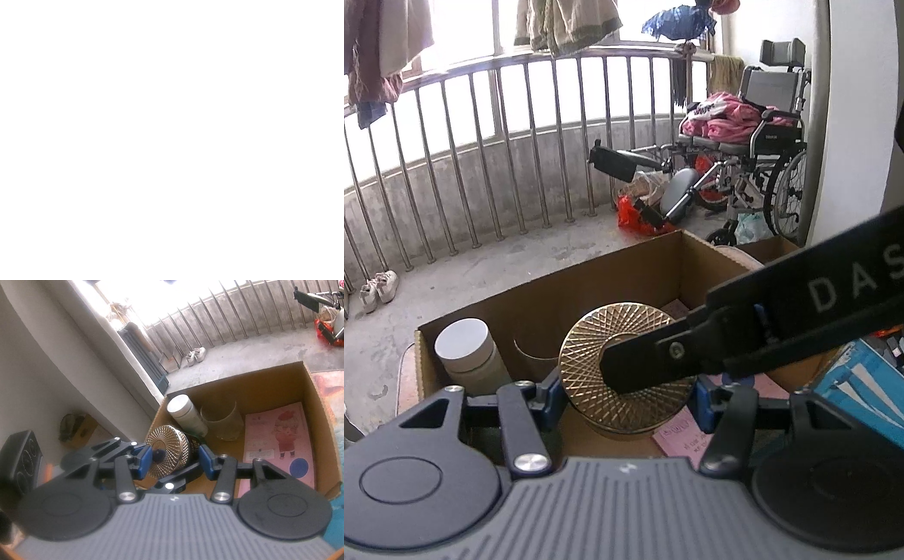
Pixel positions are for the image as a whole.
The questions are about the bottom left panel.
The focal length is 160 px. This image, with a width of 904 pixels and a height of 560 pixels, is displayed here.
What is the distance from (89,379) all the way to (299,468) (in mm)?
1212

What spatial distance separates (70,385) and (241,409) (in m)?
1.111

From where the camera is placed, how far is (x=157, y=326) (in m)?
1.972

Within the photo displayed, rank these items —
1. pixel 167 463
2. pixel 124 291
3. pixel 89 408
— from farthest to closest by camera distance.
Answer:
1. pixel 124 291
2. pixel 89 408
3. pixel 167 463

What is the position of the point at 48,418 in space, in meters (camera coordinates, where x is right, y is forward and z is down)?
(-1.275, 1.247, 0.034)

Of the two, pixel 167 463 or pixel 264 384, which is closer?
pixel 167 463

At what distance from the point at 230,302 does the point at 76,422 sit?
1931 mm

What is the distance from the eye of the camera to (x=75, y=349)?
2.991ft

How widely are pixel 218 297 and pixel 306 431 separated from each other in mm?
1729

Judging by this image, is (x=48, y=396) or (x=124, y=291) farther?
(x=124, y=291)

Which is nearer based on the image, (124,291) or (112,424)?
(112,424)

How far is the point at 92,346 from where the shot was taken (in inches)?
39.40

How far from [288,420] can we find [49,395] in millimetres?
1814

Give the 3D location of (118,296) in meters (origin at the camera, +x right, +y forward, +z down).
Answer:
(-0.806, 1.711, -1.677)

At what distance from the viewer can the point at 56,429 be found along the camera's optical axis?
130.1 cm

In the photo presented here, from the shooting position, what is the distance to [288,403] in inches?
10.50

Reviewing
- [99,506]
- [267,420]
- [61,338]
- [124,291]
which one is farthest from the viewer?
[124,291]

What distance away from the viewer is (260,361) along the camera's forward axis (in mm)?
1210

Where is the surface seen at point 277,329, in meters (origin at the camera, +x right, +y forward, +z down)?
(1.131, 1.320, -0.947)

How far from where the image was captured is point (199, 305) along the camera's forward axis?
151.6cm

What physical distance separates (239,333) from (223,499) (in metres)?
1.982

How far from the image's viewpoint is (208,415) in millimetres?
357

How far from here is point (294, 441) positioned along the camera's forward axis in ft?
0.795
